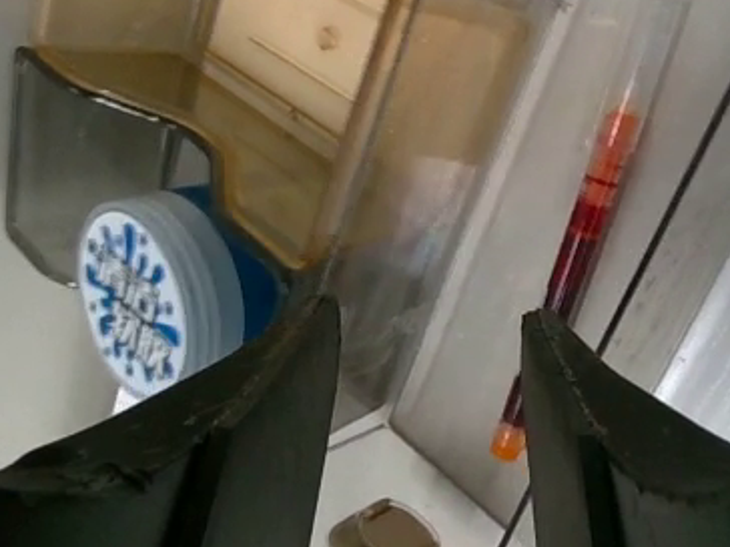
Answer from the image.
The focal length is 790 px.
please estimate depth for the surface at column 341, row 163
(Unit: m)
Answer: Its depth is about 0.198 m.
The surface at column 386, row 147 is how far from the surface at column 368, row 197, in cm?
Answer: approx 1.5 cm
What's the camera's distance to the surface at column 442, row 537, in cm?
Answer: The camera is 25.2 cm from the surface at column 442, row 537.
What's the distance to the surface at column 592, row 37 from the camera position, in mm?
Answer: It's 212 mm away.
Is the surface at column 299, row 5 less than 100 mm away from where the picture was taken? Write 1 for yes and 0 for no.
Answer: 0
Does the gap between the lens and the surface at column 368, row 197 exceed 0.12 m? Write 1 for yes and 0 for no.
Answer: 1
